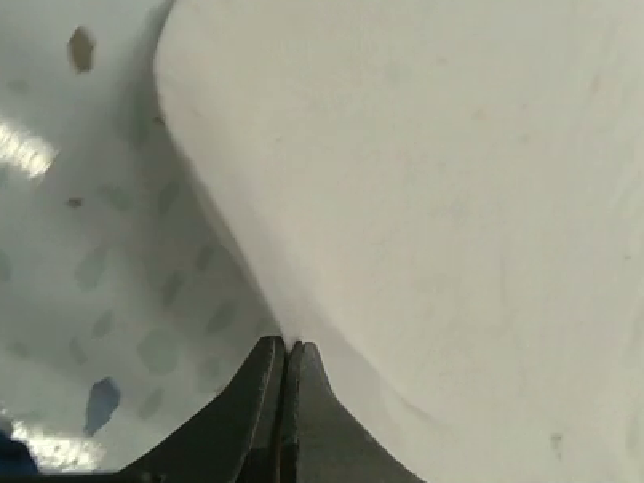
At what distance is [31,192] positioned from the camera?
0.645 ft

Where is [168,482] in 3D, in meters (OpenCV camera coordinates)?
(-0.017, 0.027, 0.070)

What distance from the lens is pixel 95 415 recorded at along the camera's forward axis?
225 millimetres

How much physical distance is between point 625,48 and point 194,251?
293mm

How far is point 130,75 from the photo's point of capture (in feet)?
0.691

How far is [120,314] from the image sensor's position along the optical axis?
224mm

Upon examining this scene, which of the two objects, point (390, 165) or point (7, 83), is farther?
point (390, 165)

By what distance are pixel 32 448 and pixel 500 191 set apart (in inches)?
9.38

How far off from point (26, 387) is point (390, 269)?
152 millimetres

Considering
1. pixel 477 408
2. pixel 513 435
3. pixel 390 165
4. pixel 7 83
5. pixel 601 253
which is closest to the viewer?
pixel 7 83

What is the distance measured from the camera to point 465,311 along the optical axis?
1.014ft

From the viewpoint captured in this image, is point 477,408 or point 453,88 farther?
point 477,408

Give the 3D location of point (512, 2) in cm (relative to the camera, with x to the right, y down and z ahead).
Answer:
(9.5, -11.9, 31.0)

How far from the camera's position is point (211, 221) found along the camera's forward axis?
0.779ft

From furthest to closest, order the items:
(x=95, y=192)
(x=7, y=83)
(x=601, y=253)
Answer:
(x=601, y=253) → (x=95, y=192) → (x=7, y=83)

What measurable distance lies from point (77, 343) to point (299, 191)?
9.9cm

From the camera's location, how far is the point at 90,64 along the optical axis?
202 mm

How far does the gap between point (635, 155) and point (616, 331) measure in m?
0.113

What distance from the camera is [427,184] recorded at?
11.23 inches

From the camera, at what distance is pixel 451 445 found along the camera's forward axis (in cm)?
31.1

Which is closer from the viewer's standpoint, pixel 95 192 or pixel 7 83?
pixel 7 83

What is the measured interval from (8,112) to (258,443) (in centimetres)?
15.0

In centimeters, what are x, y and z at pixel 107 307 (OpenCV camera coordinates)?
(-7.6, 2.4, 22.1)
